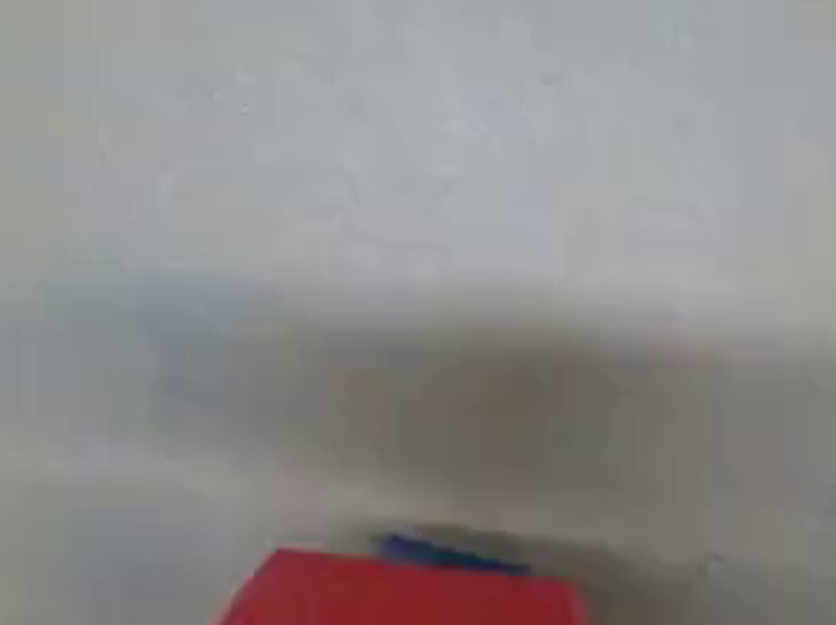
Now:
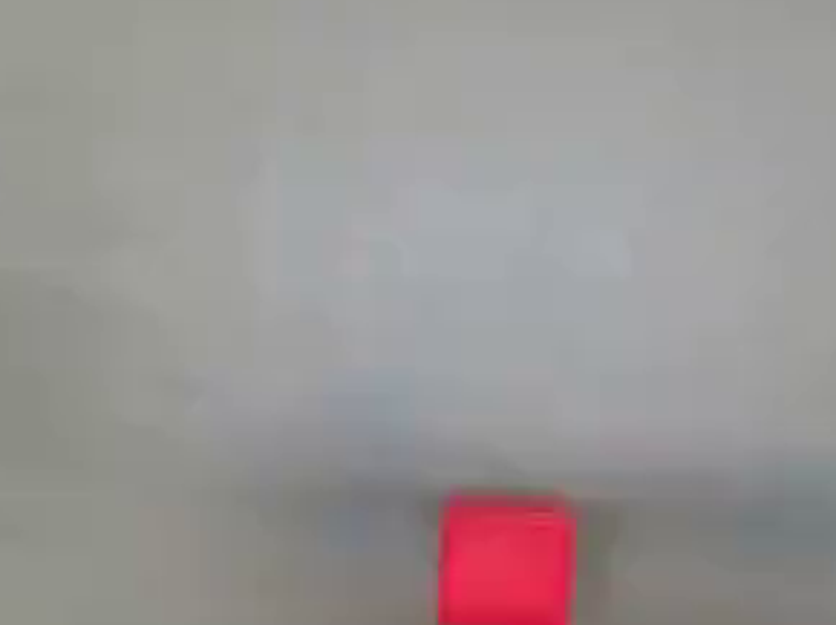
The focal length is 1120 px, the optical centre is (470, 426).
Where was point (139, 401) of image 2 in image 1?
out of view
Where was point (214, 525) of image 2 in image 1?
out of view
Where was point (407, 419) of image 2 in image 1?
[225, 344]
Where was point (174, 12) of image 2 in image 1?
out of view
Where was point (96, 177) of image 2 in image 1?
out of view
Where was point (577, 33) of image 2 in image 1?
out of view
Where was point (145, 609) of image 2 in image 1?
out of view
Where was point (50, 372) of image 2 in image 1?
out of view
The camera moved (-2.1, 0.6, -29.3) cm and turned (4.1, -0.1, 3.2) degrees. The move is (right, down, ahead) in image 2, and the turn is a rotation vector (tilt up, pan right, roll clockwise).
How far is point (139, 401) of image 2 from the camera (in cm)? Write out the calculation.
Match in image 1: out of view, so can't triangulate
Depth by eye ≈ 52.4 cm
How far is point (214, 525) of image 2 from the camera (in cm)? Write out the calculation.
Match in image 1: out of view, so can't triangulate
Depth by eye ≈ 52.7 cm
